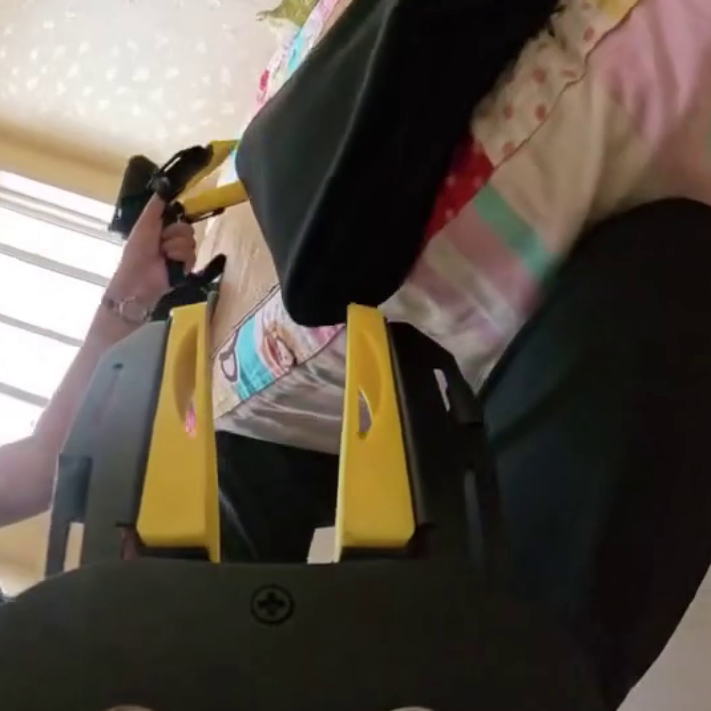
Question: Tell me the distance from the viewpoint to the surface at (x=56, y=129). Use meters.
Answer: approximately 1.595 meters

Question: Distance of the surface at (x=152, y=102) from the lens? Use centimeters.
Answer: approximately 159.6 centimeters

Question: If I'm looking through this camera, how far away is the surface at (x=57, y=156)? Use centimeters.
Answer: approximately 174.4 centimeters

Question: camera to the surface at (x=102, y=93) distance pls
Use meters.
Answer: approximately 1.465 meters

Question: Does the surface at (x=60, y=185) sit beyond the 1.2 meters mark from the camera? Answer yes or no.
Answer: yes

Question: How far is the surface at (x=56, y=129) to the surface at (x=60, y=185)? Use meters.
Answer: approximately 0.399 meters

